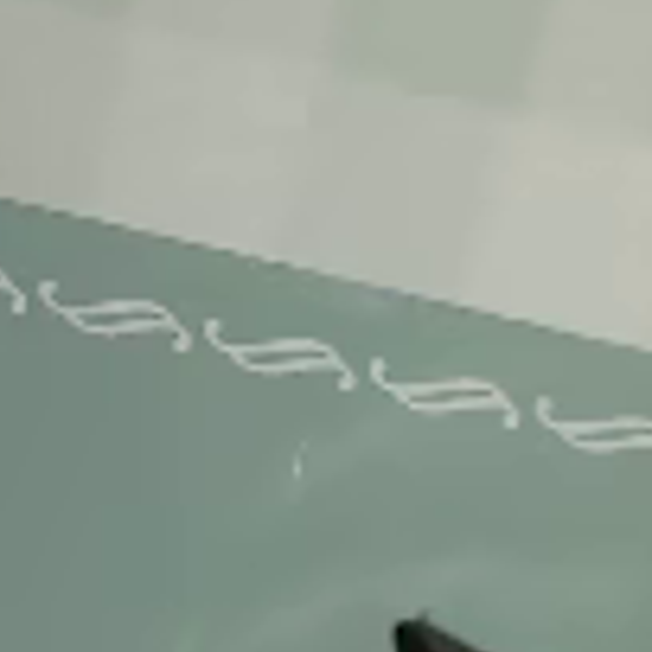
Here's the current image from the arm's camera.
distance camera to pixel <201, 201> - 30.5 cm
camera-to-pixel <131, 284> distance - 30.9 cm
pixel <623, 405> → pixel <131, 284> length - 10.8 cm
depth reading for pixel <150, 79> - 29.7 cm
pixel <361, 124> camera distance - 30.3 cm
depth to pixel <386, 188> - 30.7 cm
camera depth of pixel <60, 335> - 31.0 cm
